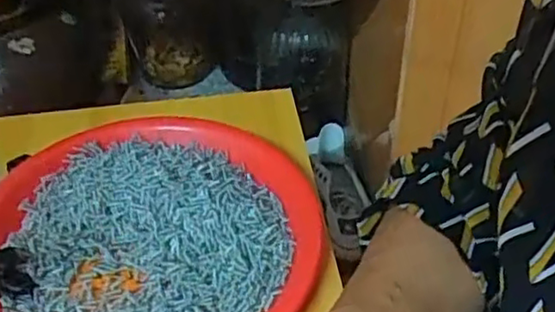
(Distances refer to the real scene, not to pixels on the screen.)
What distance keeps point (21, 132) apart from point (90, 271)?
186 millimetres

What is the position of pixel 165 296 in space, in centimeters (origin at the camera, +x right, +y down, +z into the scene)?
(-6.9, 8.7, 40.1)

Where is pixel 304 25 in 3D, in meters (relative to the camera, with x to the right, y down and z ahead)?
(0.045, -0.220, 1.127)

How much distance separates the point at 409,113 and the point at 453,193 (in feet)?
1.69

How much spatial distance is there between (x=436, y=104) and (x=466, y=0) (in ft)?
0.49

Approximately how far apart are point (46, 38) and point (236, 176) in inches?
28.61

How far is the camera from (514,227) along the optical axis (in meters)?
0.26

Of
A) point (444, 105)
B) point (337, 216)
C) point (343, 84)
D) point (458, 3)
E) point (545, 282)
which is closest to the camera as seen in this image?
point (545, 282)

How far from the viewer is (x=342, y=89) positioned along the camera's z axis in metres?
1.22

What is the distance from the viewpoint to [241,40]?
1.23 metres

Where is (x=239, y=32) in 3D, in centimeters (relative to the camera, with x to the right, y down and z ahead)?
(-6.9, -22.4, 120.5)

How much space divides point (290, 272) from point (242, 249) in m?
0.04

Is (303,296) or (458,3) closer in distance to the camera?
(303,296)

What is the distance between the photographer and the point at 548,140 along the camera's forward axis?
251 mm

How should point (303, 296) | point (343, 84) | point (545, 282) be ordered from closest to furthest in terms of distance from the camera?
point (545, 282) → point (303, 296) → point (343, 84)

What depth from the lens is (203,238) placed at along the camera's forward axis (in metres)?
0.42

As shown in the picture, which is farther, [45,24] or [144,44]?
[144,44]

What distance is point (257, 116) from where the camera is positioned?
60.5 cm

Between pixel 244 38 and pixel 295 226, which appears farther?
pixel 244 38

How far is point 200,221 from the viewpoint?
431 mm

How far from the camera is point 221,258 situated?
419mm

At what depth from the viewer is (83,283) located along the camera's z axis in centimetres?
41.7

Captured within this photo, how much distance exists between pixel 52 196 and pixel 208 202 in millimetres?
118
